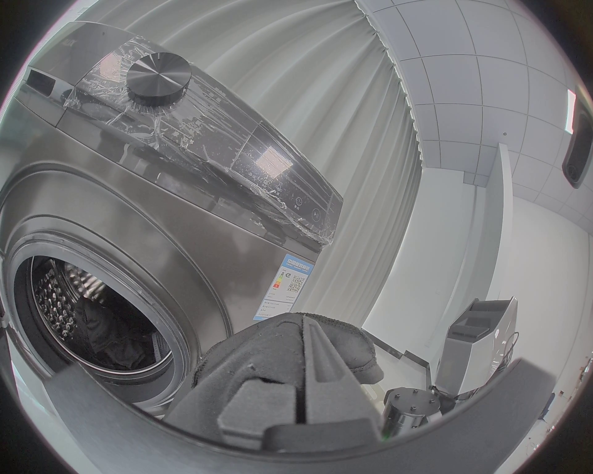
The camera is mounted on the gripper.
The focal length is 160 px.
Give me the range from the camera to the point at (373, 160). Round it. 105 cm
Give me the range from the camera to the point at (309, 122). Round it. 64 cm
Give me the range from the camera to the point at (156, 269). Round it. 13 cm
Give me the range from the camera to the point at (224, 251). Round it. 16 cm
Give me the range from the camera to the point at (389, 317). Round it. 193 cm
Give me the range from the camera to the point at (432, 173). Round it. 211 cm
